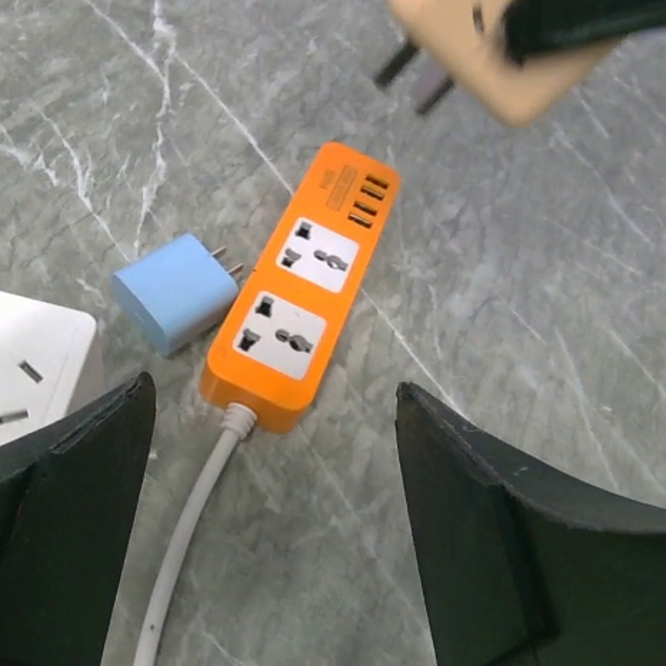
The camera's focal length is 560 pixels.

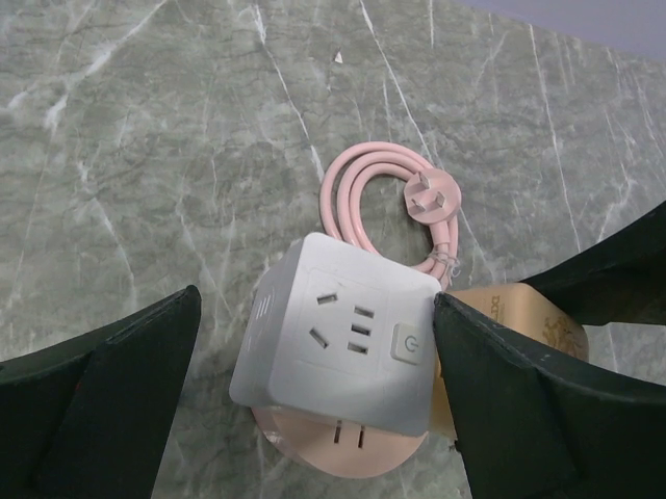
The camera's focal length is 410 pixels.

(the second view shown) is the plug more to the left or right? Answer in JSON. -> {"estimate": "right"}
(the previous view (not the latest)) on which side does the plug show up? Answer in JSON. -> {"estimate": "left"}
